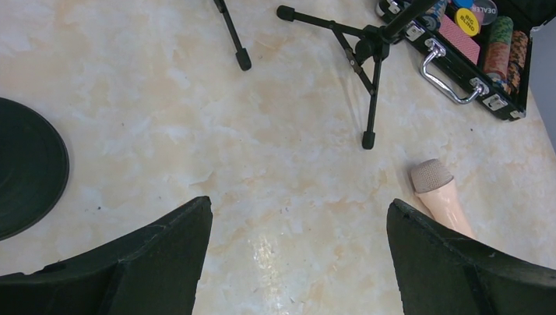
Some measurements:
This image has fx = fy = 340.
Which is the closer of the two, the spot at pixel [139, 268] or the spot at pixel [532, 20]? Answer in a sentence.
In this photo, of the spot at pixel [139, 268] and the spot at pixel [532, 20], the one closer to the camera is the spot at pixel [139, 268].

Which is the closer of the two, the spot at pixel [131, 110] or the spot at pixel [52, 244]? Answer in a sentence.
In this photo, of the spot at pixel [131, 110] and the spot at pixel [52, 244], the one closer to the camera is the spot at pixel [52, 244].

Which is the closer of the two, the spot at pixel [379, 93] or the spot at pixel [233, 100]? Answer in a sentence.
In this photo, of the spot at pixel [379, 93] and the spot at pixel [233, 100], the one closer to the camera is the spot at pixel [233, 100].

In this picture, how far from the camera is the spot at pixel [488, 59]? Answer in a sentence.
From the lens, the spot at pixel [488, 59] is about 52.2 cm away.

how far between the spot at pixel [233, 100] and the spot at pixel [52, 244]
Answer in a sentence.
The spot at pixel [52, 244] lies at a distance from the spot at pixel [233, 100] of about 20.0 cm.

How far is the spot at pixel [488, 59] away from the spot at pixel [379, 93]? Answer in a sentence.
The estimated distance from the spot at pixel [379, 93] to the spot at pixel [488, 59] is 22.7 cm.

